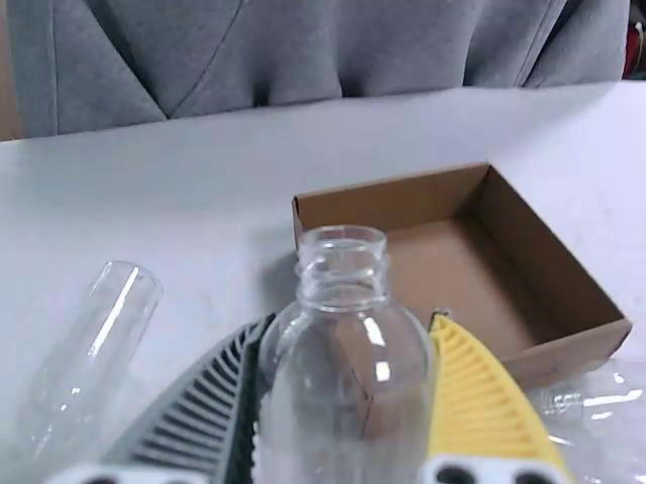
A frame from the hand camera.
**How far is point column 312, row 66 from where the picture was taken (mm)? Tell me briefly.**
In this image, the depth of point column 312, row 66 is roughly 411 mm.

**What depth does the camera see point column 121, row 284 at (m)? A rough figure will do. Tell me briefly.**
The camera is separated from point column 121, row 284 by 0.32 m.

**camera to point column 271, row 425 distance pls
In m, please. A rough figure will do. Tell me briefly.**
Measured from the camera, point column 271, row 425 is 0.10 m away.

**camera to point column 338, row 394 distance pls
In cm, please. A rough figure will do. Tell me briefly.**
The range from the camera to point column 338, row 394 is 10 cm.

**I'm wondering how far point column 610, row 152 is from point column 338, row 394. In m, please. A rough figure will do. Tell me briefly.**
The real-world distance between point column 338, row 394 and point column 610, row 152 is approximately 0.45 m.

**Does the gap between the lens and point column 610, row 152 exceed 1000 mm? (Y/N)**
N

